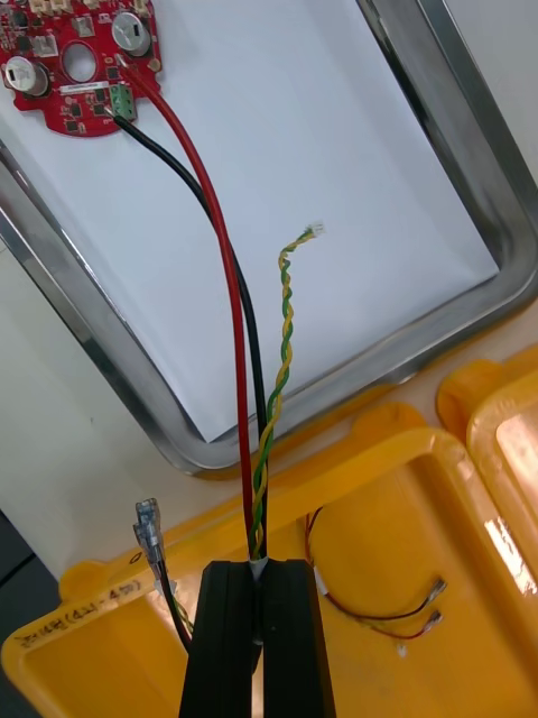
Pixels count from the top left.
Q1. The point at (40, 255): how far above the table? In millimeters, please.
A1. It's 29 millimeters up.

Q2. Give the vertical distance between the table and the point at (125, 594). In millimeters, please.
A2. Its height is 69 millimeters.

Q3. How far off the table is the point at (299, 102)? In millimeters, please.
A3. Its height is 0 millimeters.

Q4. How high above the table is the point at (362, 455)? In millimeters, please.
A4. It's 66 millimeters up.

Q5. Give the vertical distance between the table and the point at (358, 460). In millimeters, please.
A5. It's 66 millimeters up.

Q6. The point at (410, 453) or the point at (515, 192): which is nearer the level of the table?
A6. The point at (515, 192) is lower.

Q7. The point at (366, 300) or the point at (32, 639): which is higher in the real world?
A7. The point at (32, 639) is higher.

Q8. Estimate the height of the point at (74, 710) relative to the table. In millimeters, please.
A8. It's 65 millimeters up.

